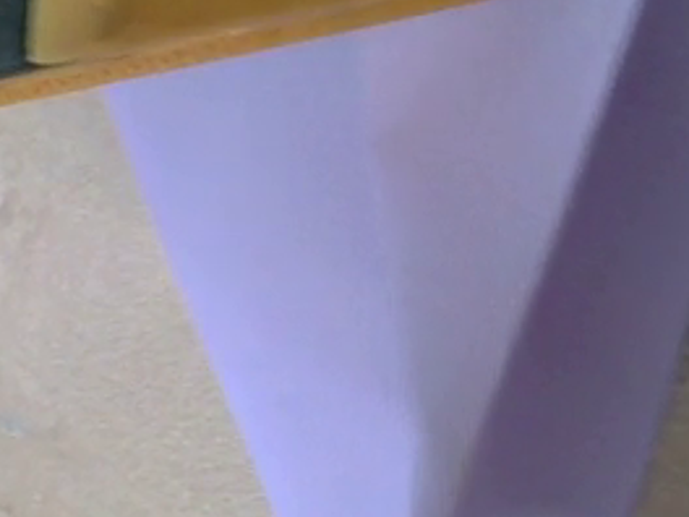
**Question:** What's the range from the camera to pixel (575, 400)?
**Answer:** 11.3 centimeters

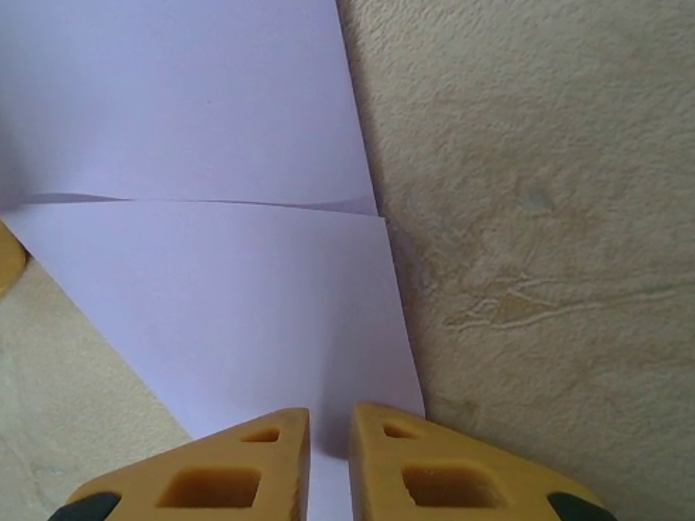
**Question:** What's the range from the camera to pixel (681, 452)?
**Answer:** 6.8 centimeters

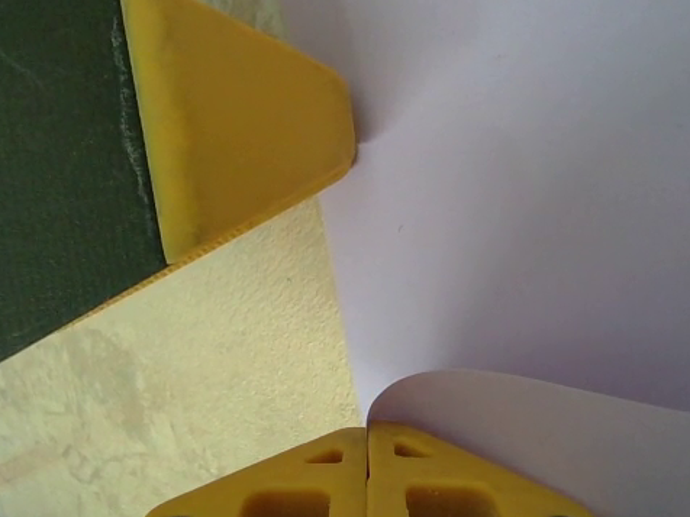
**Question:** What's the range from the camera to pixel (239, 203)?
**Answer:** 7.7 centimeters

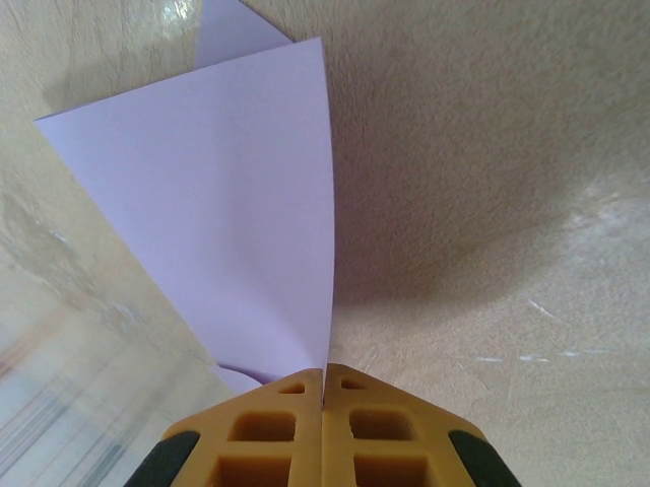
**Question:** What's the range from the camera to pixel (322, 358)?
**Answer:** 12.7 centimeters

